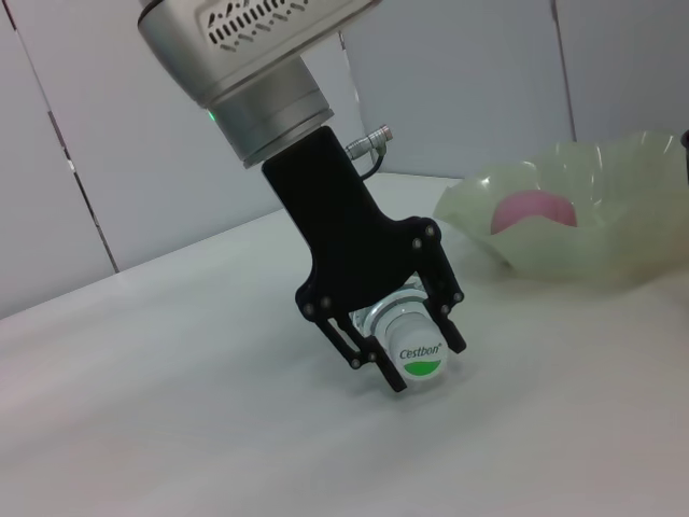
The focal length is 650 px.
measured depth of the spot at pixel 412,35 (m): 0.800
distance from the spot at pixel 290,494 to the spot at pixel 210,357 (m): 0.208
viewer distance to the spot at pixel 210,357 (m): 0.515
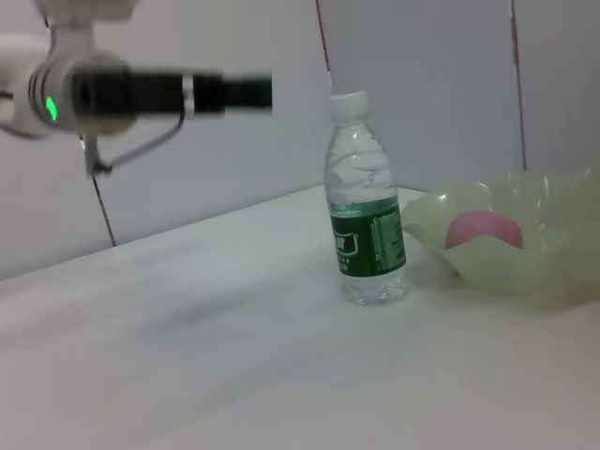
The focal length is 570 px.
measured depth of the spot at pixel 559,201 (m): 0.566
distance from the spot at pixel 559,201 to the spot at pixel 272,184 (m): 0.493
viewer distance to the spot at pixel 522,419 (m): 0.317
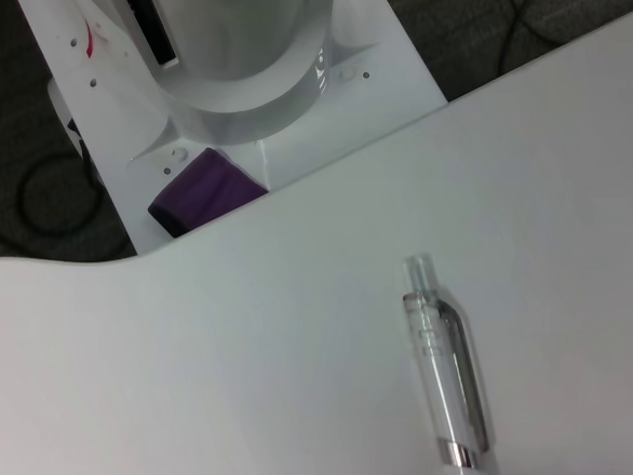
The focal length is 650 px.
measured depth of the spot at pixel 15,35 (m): 1.103
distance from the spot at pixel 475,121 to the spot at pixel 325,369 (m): 0.096
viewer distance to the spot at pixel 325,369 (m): 0.202
